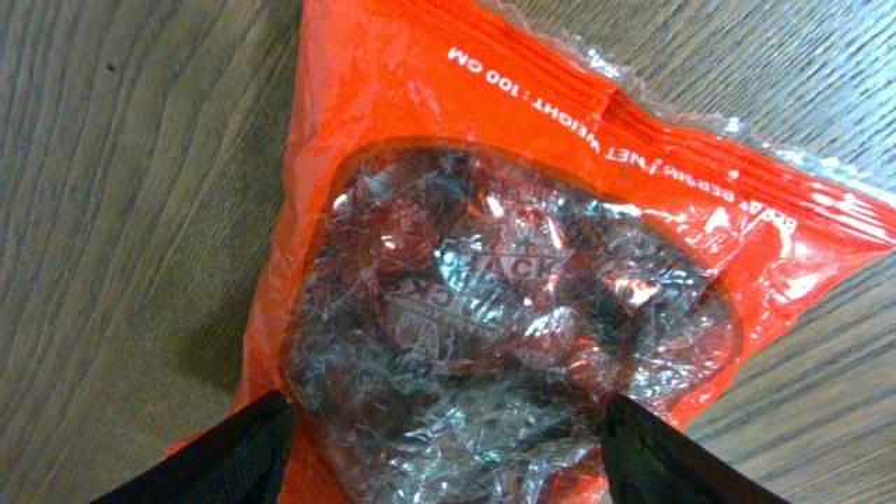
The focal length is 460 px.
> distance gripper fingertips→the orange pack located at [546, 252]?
0.042 m.
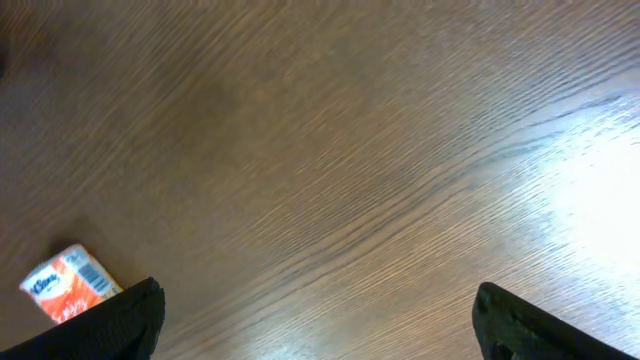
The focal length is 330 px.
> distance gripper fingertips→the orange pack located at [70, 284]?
0.273 m.
